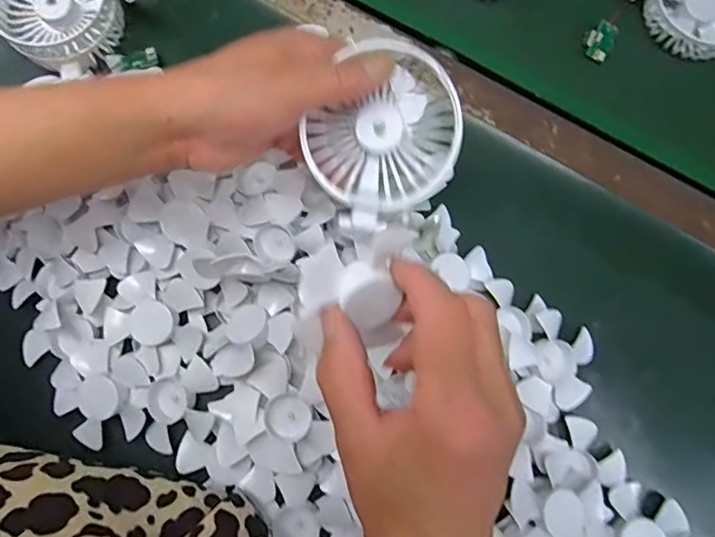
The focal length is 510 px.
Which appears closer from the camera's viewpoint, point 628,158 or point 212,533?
point 212,533

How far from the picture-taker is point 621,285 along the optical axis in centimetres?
39.6

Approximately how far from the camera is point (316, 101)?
0.265 meters

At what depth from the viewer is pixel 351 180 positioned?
12.59 inches

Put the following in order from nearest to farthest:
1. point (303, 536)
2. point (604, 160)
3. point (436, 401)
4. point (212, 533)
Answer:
point (436, 401) < point (212, 533) < point (303, 536) < point (604, 160)

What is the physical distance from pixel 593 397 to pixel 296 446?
219 millimetres

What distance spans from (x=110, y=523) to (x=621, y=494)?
334 millimetres

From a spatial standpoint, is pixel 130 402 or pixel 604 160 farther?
pixel 604 160

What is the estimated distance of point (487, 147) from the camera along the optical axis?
0.416 meters

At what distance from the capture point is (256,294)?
378 millimetres

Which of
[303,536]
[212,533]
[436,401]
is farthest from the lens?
[303,536]

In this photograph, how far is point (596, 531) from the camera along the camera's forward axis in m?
0.362

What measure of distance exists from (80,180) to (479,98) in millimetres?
306

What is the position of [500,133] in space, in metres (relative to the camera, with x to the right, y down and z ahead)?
(0.116, -0.110, 0.415)

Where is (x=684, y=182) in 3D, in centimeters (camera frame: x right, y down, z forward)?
(26.9, -7.2, 42.6)

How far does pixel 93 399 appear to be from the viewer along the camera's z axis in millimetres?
369

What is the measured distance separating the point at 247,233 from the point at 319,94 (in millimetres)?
145

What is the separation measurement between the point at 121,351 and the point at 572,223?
1.168ft

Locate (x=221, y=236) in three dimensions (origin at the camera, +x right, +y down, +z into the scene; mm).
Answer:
(-100, -24, 375)

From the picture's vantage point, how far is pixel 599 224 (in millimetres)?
403

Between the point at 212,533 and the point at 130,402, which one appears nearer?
the point at 212,533

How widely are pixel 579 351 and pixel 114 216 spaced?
1.161 feet

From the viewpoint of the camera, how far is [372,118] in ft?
0.983
